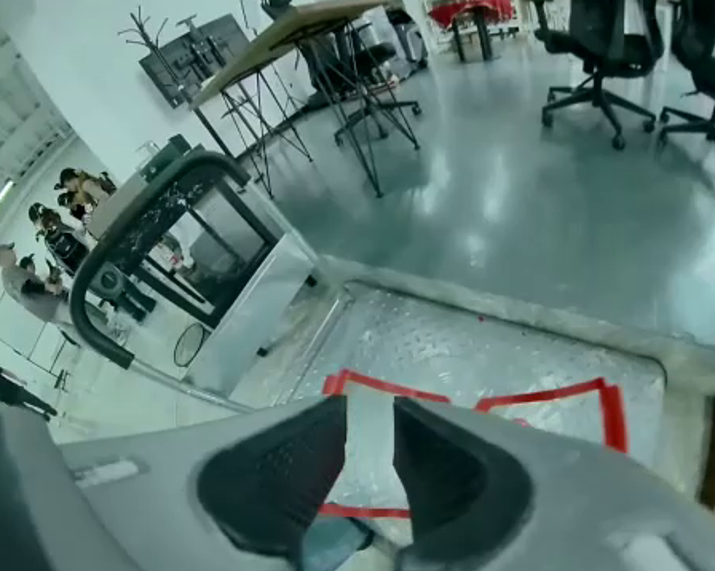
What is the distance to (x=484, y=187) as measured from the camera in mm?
787

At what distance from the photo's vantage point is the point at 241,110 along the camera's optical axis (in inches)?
92.73

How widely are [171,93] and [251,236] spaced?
224.3cm

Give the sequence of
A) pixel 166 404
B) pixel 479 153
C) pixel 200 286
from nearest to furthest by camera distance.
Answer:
1. pixel 479 153
2. pixel 200 286
3. pixel 166 404

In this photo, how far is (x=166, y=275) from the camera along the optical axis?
143.9 centimetres

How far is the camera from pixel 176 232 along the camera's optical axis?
55.88 inches

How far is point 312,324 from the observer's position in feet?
3.754

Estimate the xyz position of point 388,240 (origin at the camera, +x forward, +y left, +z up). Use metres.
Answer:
(0.824, -0.108, 0.158)

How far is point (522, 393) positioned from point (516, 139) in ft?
3.495

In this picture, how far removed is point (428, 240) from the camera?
75.0cm

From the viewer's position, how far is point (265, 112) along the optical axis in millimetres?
2634

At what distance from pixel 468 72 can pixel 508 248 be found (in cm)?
240.2

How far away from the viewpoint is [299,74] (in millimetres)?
2659

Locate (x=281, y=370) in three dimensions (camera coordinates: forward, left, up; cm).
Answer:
(105.6, 34.8, -39.2)

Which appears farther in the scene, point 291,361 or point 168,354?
point 168,354

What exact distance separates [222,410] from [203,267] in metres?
0.762

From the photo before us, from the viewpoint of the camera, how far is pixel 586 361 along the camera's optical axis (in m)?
0.455

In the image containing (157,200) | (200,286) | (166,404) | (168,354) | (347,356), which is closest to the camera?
(157,200)

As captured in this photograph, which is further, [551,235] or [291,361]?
[291,361]

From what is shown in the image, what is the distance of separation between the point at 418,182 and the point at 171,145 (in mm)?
974

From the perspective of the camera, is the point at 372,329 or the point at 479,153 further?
the point at 479,153

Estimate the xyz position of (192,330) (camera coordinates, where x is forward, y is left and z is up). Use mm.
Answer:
(1099, 844, -236)

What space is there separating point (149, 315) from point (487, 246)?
2987mm
